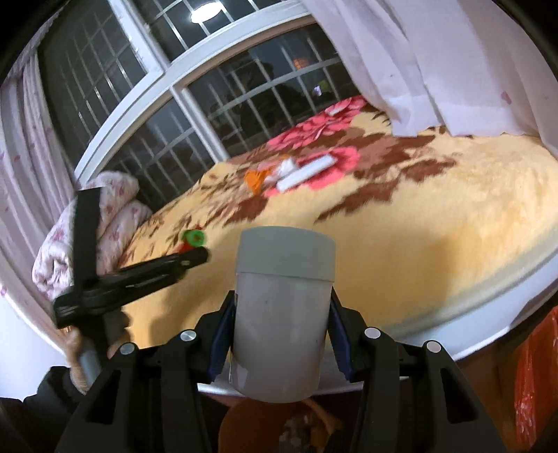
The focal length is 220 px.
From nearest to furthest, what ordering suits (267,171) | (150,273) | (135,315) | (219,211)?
(150,273) → (135,315) → (267,171) → (219,211)

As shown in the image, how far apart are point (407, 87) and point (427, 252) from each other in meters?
0.412

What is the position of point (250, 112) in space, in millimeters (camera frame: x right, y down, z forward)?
(-124, -523, 750)

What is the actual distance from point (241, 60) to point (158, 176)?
0.692 meters

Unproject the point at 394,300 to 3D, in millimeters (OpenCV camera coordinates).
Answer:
(81, 43, 135)

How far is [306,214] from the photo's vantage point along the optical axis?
0.295 meters

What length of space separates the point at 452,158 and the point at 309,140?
406mm

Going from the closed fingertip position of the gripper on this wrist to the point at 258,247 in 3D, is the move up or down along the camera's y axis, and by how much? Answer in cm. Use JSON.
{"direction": "up", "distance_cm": 3.4}

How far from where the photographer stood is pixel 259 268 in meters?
0.092

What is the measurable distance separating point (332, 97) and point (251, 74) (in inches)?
13.01

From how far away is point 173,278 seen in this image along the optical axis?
156 mm

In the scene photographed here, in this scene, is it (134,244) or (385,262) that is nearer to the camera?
(385,262)

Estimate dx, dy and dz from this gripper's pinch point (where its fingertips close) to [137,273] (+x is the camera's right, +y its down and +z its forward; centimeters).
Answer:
(-10.9, -1.3, 0.4)

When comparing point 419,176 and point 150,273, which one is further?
point 419,176

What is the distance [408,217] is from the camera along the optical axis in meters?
0.175

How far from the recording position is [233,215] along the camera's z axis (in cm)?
43.6

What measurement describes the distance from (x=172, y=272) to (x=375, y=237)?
177mm

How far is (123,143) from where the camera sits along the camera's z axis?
0.705m

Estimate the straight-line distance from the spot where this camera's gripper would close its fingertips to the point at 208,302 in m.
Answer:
0.135

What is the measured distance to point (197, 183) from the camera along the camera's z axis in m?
0.778

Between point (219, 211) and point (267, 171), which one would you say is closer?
point (267, 171)

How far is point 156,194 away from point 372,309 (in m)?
1.186

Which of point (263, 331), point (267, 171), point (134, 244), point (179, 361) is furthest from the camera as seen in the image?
point (134, 244)

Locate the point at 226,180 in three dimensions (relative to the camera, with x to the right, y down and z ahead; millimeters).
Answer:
(-170, -191, 639)

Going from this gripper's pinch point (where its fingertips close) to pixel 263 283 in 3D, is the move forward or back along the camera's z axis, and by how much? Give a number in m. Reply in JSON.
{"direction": "back", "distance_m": 0.039}

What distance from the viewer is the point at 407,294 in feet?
0.434

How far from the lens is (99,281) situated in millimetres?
112
